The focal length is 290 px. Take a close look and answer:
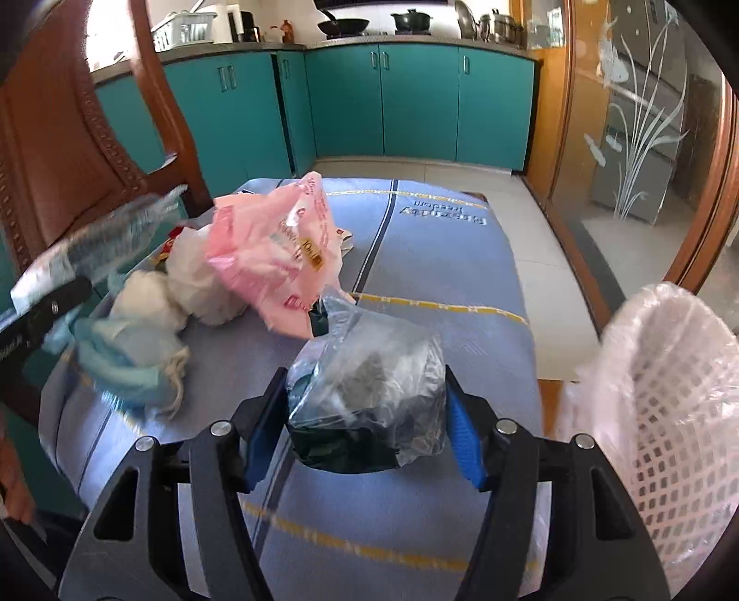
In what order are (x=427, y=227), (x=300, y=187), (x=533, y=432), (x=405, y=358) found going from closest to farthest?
(x=405, y=358) < (x=533, y=432) < (x=300, y=187) < (x=427, y=227)

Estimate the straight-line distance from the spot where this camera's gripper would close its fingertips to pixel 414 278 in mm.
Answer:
110

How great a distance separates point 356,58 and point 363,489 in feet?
5.699

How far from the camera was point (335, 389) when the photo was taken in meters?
0.086

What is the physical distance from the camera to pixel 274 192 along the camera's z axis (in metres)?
0.194

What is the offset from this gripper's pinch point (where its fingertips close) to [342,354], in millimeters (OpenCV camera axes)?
(-9, -18, -36)

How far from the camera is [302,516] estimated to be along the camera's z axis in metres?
0.107

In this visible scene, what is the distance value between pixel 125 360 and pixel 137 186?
244mm

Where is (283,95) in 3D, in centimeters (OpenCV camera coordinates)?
(-40.1, -98.7, 107.4)

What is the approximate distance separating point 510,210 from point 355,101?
103.6 centimetres

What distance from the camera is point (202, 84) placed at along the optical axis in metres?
0.614

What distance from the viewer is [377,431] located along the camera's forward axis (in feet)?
0.276

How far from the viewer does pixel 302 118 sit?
1.315 meters

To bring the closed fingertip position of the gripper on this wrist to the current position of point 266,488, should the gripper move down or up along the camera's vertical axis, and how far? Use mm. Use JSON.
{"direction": "down", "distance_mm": 60}

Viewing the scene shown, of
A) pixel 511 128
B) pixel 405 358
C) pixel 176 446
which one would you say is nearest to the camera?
pixel 176 446

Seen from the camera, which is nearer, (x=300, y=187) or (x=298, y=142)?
(x=300, y=187)

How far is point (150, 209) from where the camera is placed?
0.133 m

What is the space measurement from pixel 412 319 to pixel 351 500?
0.397 feet

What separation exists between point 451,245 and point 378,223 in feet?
0.257

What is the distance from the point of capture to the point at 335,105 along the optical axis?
1366mm

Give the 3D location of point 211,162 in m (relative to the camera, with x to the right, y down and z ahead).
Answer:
(-0.537, -0.476, 0.800)

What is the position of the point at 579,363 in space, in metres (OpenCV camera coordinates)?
(0.594, 0.177, 0.612)

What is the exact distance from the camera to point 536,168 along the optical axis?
49.01 inches

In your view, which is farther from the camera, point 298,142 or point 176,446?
point 298,142

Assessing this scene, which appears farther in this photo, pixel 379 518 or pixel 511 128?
pixel 511 128

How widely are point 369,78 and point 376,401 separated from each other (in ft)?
5.538

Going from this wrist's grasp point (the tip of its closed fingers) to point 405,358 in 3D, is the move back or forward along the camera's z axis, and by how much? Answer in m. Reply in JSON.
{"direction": "back", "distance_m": 0.034}
